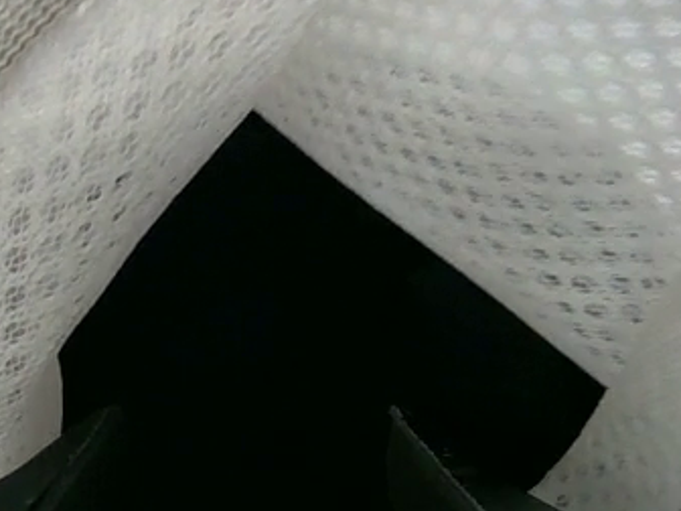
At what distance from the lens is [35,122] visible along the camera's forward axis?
0.103m

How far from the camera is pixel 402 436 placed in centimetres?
12.8

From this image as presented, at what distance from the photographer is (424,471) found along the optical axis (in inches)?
4.36

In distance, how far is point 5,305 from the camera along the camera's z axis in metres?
0.116

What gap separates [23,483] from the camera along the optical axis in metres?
0.096

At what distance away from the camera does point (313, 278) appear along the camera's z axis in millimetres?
156

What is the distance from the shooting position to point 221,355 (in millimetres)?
159

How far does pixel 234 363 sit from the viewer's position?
0.159 meters
